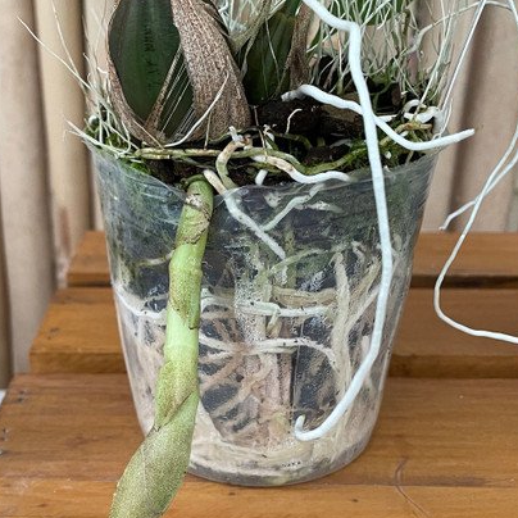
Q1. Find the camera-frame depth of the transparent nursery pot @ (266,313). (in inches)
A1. 17.8 inches.

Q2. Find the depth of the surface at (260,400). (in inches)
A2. 18.7 inches.

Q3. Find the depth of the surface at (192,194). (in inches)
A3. 16.7 inches.

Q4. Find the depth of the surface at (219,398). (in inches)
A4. 18.8 inches.

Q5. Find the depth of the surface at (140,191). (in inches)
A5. 17.6 inches.

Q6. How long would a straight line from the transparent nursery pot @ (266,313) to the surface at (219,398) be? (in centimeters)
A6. 4.6 centimeters.

